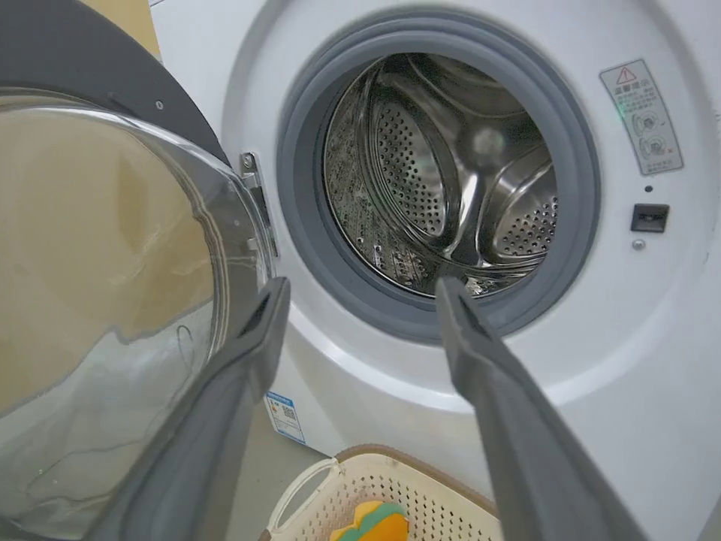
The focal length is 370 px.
### Please report the distance between the lens and the spot at pixel (610, 105).
10 inches

### Would you say the spot at pixel (441, 377) sits under 34 inches away from the camera?
Yes

### How far from the camera would you say the spot at pixel (592, 152) is?
11 inches

